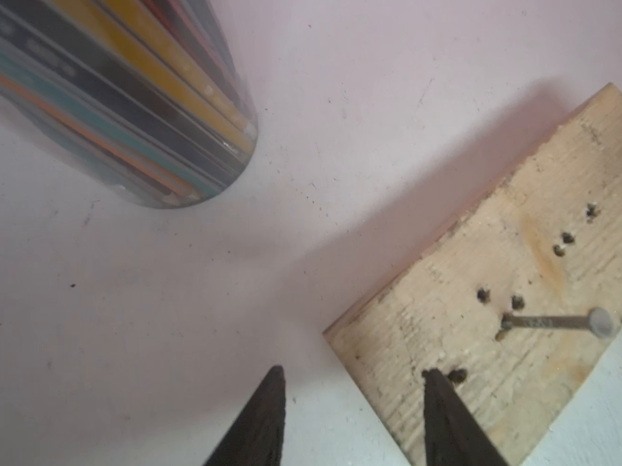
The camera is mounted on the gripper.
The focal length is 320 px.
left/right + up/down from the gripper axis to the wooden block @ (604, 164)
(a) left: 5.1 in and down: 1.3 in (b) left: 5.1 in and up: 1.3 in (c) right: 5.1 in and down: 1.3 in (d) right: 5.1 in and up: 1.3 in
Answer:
(d)
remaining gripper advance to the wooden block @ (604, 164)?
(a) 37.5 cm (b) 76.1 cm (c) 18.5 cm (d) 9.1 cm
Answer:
(d)
